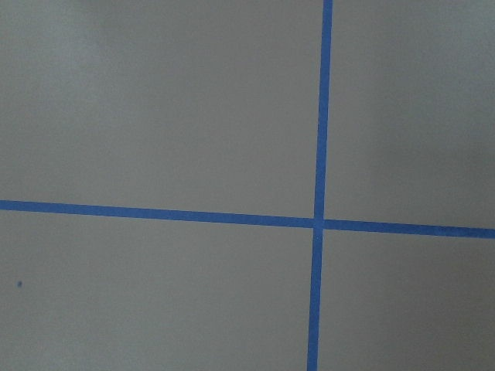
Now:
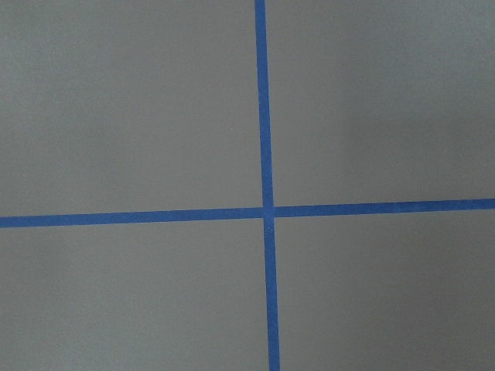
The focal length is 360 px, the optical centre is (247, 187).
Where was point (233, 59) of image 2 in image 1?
[298, 81]
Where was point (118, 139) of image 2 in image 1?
[186, 144]
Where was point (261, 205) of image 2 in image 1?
[312, 217]
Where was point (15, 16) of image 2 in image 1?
[103, 24]
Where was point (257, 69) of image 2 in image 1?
[319, 91]
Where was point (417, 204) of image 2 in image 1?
[457, 229]
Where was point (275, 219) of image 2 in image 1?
[324, 231]
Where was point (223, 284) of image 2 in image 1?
[271, 286]
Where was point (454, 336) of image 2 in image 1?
[482, 356]
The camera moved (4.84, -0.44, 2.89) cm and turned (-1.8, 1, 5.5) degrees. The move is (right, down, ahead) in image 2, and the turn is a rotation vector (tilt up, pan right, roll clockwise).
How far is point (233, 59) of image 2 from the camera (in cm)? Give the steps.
Match in image 1: (298, 81)
Lens distortion: small
Corrected for the turn = (298, 81) rotated by (1.8, -1, -5.5) degrees = (281, 65)
Disparity in x = 281 - 233 = 48 px
Pixels from centre = 281 - 247 = 34 px
Depth = (focal length × move right - pixels from centre × move ahead) / disparity = (360 × 4.84 - 34 × 2.89) / 48 = (1742.4 - 98.26) / 48 = 1644.14 / 48 = 34.3 cm
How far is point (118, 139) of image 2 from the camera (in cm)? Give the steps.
Match in image 1: (186, 144)
Lens distortion: small
Corrected for the turn = (186, 144) rotated by (1.8, -1, -5.5) degrees = (175, 139)
Disparity in x = 175 - 118 = 57 px
Pixels from centre = 175 - 247 = -72 px
Depth = (focal length × move right - pixels from centre × move ahead) / disparity = (360 × 4.84 - (-72) × 2.89) / 57 = (1742.4 - (-208.08)) / 57 = 1950.48 / 57 = 34.2 cm
